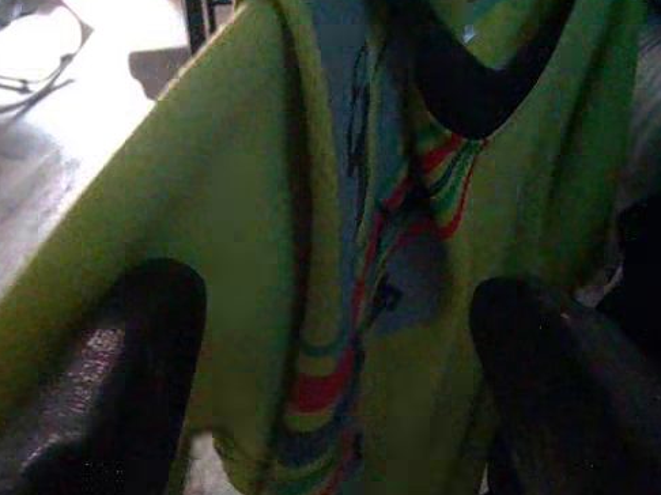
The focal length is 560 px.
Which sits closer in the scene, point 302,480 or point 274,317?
point 274,317

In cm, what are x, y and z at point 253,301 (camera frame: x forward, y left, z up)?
(12.1, 1.7, -1.2)

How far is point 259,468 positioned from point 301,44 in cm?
11.5

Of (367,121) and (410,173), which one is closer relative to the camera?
(367,121)

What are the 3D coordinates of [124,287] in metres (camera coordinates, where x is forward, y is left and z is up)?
(0.081, 0.031, -0.006)

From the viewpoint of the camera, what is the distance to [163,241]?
9.5 centimetres

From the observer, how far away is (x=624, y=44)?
0.299 metres

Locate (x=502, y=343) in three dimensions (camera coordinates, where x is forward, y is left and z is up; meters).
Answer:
(0.093, -0.028, -0.016)

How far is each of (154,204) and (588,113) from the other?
29.8 centimetres

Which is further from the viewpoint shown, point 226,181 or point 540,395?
point 226,181

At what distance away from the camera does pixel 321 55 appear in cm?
9.8

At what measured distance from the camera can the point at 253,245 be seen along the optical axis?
0.113 metres

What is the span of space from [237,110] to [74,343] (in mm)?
48

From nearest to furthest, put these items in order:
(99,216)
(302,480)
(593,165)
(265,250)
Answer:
(99,216) → (265,250) → (302,480) → (593,165)

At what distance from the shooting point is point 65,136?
1.237m

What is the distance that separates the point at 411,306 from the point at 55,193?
1072 mm

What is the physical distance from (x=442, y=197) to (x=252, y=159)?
0.088 meters

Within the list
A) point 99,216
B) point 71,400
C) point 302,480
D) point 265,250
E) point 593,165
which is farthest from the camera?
point 593,165

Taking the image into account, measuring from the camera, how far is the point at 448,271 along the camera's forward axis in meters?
0.200

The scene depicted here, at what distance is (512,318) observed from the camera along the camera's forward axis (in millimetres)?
90

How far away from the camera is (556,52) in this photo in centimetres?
23.4

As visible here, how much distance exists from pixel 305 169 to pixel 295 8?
0.030m

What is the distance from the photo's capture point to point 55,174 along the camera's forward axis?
1137 millimetres
